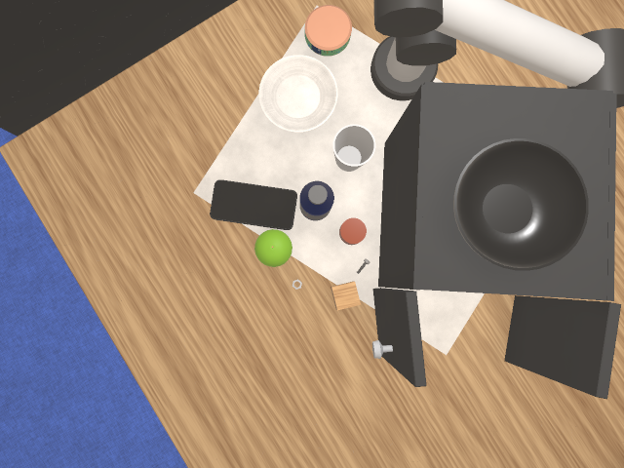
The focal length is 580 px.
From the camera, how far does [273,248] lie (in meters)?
0.977

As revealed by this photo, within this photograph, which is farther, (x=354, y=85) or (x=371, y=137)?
(x=354, y=85)

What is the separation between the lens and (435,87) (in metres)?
0.742

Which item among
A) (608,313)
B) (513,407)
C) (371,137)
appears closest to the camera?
(608,313)

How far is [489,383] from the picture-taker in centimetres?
102.8

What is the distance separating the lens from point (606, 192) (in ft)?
2.416

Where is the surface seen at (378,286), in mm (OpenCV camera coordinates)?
(118, 93, 1029)

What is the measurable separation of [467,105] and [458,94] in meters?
0.019

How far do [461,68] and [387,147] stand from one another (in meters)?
0.216

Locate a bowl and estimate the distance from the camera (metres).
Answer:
(521,204), 0.729 metres

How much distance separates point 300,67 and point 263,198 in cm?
25.0

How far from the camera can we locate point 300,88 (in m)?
1.059

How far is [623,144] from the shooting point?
1.068m

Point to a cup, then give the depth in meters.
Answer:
[353,146], 1.052 meters

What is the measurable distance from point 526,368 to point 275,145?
0.566 metres

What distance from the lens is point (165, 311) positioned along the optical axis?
1.025m

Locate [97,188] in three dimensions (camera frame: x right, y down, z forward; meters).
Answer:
(-0.392, -0.083, 1.040)

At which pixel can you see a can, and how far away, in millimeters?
(328,30), 1037 millimeters

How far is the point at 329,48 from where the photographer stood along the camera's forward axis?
1.035 meters

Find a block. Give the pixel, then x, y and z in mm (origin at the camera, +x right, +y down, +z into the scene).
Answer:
(345, 295), at (57, 106, 993)

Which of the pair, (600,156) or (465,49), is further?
(465,49)
